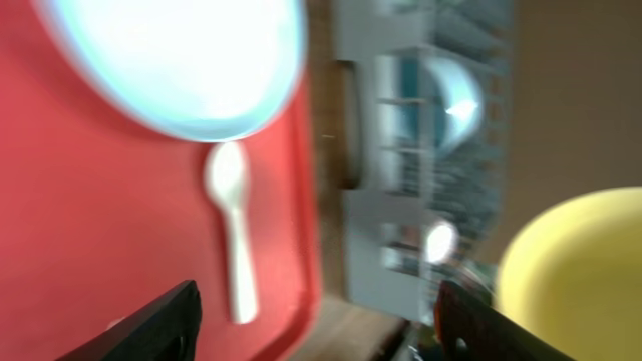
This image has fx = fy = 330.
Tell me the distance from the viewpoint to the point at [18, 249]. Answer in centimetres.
16.5 centimetres
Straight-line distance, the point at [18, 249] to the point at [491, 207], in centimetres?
76.2 centimetres
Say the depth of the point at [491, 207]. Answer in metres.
0.713 metres
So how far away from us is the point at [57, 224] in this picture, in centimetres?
17.7 centimetres
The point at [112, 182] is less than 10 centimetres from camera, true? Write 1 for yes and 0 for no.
0
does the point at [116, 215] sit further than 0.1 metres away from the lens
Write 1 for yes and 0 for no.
1
